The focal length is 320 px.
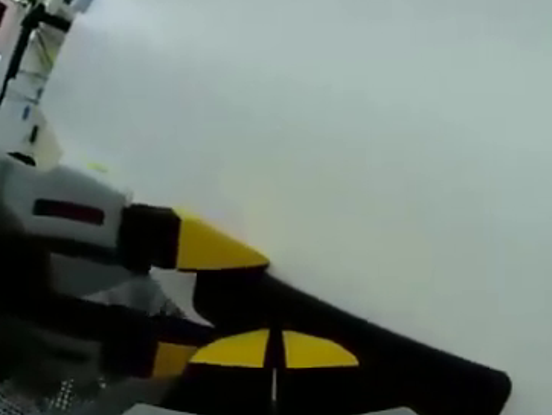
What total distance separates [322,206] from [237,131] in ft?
0.225

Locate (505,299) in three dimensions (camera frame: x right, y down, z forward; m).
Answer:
(0.083, 0.036, 0.092)

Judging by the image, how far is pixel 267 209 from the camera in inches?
6.19

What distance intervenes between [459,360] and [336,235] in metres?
0.073

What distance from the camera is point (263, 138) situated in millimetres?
164

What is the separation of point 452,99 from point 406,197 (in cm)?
4.4

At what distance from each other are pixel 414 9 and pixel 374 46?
0.093ft

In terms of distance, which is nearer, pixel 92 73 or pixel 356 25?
pixel 356 25

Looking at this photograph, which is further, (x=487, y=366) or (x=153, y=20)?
(x=153, y=20)

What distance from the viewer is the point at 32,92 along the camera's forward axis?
2306mm

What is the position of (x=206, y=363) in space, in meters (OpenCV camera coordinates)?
(-0.018, 0.042, 0.078)

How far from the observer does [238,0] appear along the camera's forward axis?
192 mm

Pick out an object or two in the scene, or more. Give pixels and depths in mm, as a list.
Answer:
- remote [423, 385]: 94 mm

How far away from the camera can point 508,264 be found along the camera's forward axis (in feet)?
0.307

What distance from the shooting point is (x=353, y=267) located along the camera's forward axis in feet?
0.423

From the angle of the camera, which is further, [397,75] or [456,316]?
[397,75]

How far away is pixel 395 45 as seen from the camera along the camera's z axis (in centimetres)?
12.6

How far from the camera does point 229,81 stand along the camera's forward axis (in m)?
0.184
